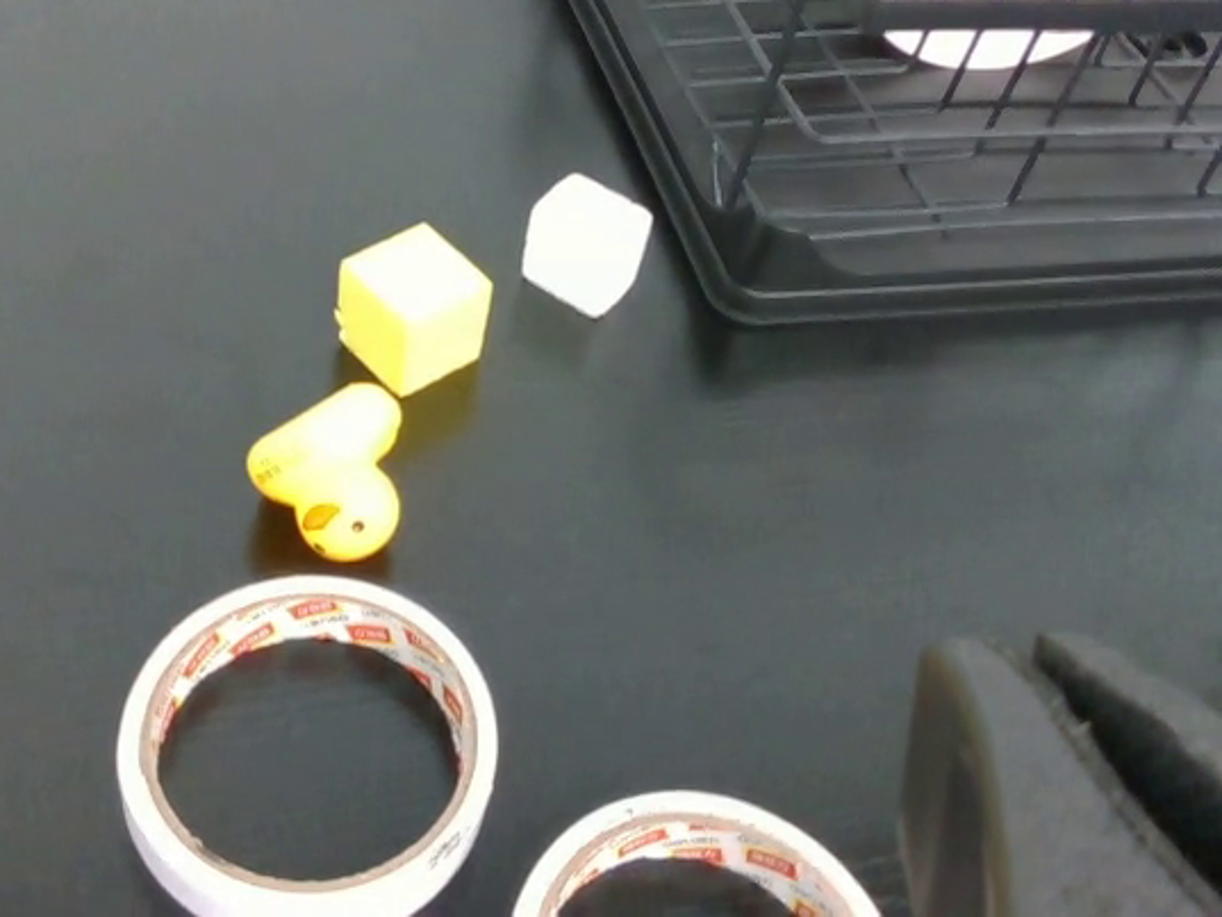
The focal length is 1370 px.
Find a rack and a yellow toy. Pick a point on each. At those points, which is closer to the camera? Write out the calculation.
Rack: at (845, 178), depth ≈ 56.3 cm
Yellow toy: at (315, 463), depth ≈ 39.4 cm
Comparison: 39.4 < 56.3
Closer: yellow toy
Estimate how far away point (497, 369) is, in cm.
47.5
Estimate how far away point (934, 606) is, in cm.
42.2
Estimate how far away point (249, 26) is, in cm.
61.2
